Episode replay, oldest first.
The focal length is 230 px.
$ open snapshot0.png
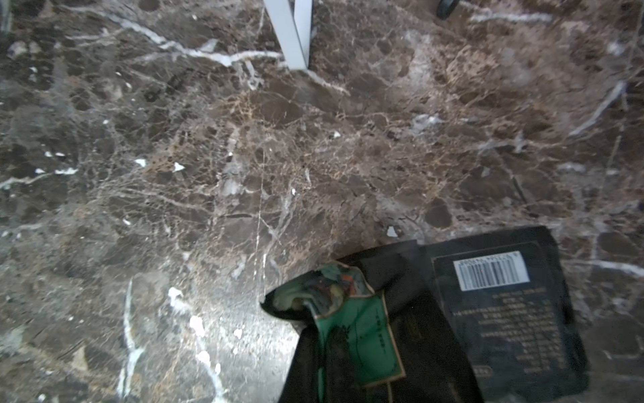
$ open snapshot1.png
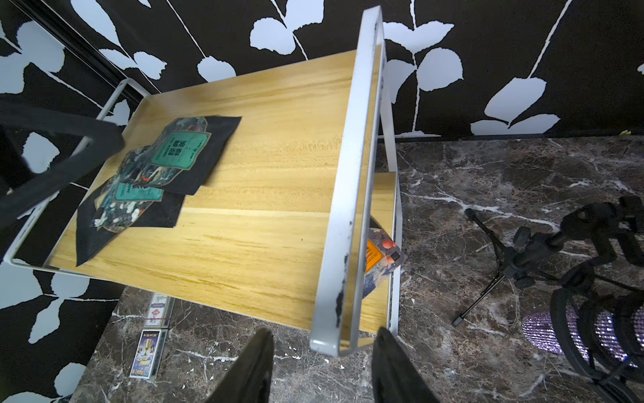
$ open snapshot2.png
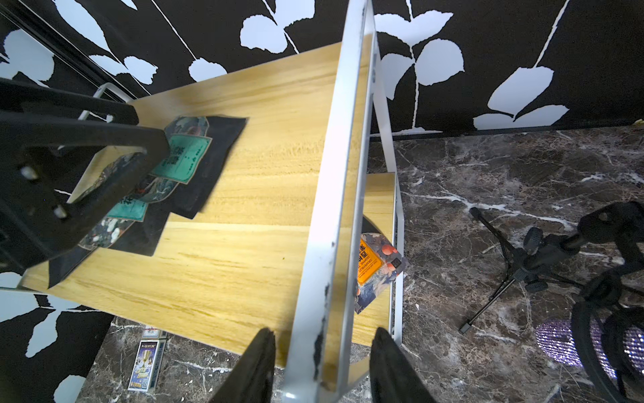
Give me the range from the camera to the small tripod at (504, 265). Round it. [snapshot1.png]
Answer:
0.32m
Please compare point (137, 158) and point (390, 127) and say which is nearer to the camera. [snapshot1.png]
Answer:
point (137, 158)
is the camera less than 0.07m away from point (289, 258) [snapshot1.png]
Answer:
no
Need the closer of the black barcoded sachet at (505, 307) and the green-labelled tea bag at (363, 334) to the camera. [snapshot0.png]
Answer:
the green-labelled tea bag
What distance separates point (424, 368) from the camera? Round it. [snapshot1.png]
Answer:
0.35m
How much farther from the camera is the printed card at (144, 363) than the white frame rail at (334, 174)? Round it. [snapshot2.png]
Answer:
0.40m
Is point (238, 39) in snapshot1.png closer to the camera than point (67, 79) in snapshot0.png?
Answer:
no
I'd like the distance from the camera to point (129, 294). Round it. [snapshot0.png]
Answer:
0.15m
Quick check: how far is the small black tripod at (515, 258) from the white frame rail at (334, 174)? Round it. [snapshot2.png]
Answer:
0.34m
